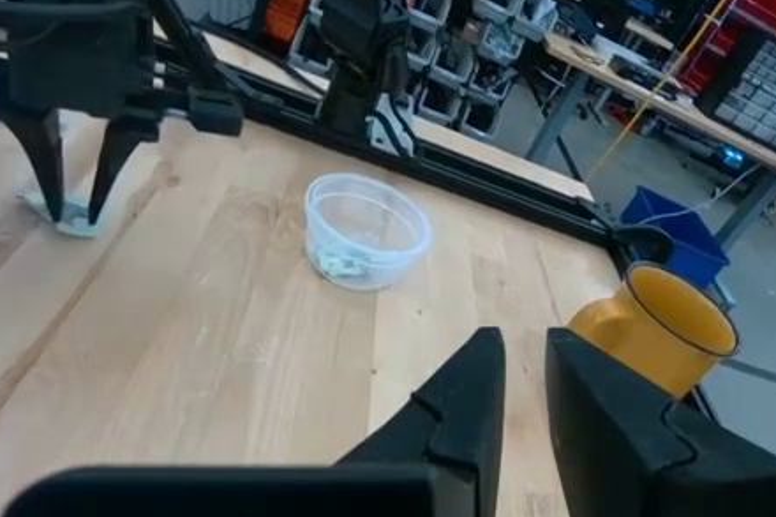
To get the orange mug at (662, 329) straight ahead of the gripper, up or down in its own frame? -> Down
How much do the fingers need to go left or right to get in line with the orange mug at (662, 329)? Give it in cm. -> Right 14.0 cm
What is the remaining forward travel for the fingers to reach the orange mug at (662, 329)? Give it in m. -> 0.296 m
